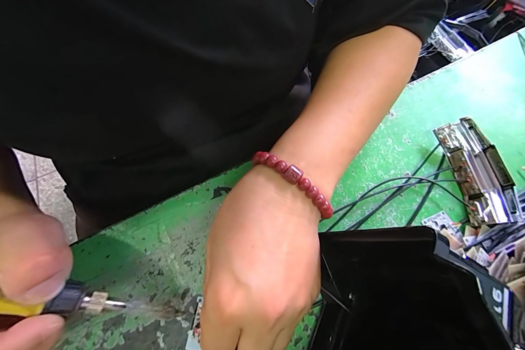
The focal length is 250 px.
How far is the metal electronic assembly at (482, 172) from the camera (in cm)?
23.1
